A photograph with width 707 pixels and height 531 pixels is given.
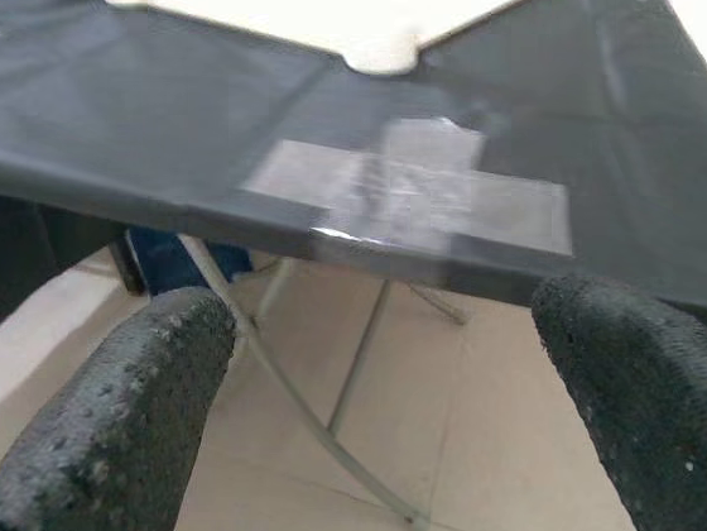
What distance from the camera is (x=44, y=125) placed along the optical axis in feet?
0.99

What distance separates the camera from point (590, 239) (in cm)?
22.2

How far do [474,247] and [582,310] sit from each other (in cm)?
13.2

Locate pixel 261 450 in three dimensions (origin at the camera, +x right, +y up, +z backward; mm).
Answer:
(-150, -305, -849)

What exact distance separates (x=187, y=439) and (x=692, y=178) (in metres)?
0.28

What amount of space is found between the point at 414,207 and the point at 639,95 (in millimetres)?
197

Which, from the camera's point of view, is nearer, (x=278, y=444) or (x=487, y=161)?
(x=487, y=161)

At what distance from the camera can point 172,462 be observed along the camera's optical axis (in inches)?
2.93

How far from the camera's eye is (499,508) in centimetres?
80.1

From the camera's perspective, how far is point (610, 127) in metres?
0.30

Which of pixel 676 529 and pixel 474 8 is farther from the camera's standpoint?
pixel 474 8

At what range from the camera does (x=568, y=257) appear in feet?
0.70

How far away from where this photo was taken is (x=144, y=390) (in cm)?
6.7

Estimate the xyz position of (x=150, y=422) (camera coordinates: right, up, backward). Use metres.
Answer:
(-0.026, -0.021, -0.067)

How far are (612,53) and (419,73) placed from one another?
6.15 inches

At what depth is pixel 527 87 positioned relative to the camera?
1.098ft

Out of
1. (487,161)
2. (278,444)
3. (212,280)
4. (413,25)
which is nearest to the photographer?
(487,161)

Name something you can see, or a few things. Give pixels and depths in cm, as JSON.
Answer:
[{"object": "black-draped worktop", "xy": [136, 118], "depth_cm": 30.9}]
